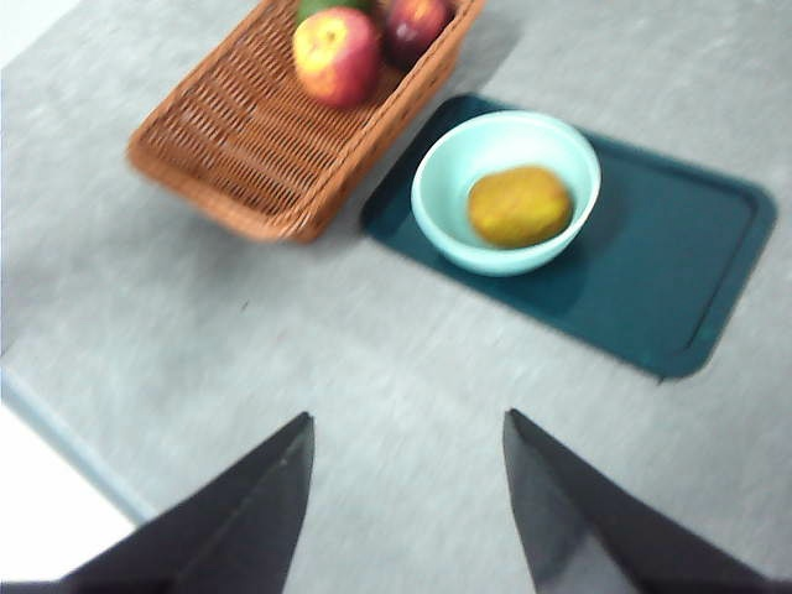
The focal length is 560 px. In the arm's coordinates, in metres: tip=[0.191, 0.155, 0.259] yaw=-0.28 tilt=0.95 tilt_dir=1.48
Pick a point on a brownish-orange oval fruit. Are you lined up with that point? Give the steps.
Brownish-orange oval fruit: pixel (520, 204)
Going straight down, the gripper lands at: (508, 559)
Error right in the picture: about 0.032 m
Error up in the picture: about 0.208 m
Picture right, in the arm's axes = (cos(yaw), sin(yaw)) = (cos(-0.28), sin(-0.28)) = (0.961, -0.276)
Picture up, in the arm's axes = (-sin(yaw), cos(yaw)) = (0.276, 0.961)
Move = error right * picture right + error up * picture up = 0.032 * (0.961, -0.276) + 0.208 * (0.276, 0.961) = (0.088, 0.191) m
Target = tip + move = (0.191, 0.155) + (0.088, 0.191) = (0.279, 0.346) m
Distance to move = sqrt(0.088^2 + 0.191^2) = 0.210 m
Lined up (within 0.02 m)? 0.210 >= 0.02, so no
